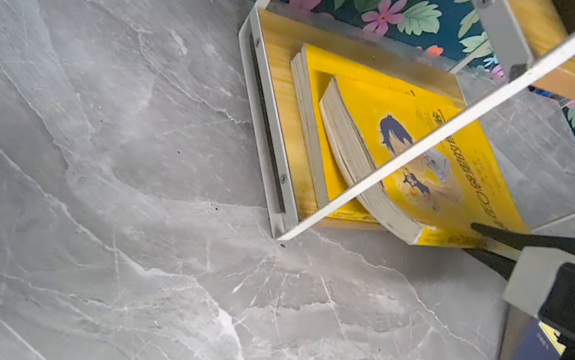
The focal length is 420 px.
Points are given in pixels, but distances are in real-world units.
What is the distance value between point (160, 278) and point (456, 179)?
26.4 cm

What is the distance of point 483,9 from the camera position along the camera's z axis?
0.21 metres

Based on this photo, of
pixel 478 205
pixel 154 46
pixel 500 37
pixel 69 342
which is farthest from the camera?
pixel 478 205

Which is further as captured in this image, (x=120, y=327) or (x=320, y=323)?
(x=320, y=323)

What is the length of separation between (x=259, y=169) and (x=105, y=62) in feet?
0.49

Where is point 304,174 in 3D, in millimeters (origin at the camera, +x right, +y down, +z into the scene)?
(10, -3, 339)

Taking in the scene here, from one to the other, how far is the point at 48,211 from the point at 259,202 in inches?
6.46

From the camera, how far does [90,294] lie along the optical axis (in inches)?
9.49

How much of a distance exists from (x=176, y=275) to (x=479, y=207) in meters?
0.27

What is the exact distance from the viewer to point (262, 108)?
38.7cm

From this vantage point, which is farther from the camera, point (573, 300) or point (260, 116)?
point (260, 116)

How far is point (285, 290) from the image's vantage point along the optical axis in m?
0.33

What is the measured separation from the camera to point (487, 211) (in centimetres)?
39.1

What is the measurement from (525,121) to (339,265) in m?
0.50

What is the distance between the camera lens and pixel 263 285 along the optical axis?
0.32 meters

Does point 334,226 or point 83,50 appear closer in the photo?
point 83,50

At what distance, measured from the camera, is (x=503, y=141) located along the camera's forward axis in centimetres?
65.2

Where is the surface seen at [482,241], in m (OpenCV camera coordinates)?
(0.148, 0.046, 0.345)

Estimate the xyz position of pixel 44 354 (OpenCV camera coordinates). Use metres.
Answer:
(-0.139, 0.093, 0.213)

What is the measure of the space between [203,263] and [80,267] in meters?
0.09

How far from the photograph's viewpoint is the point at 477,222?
36.0 centimetres

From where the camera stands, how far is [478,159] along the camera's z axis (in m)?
0.43

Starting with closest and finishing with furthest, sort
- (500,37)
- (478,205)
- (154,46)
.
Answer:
(500,37) < (154,46) < (478,205)
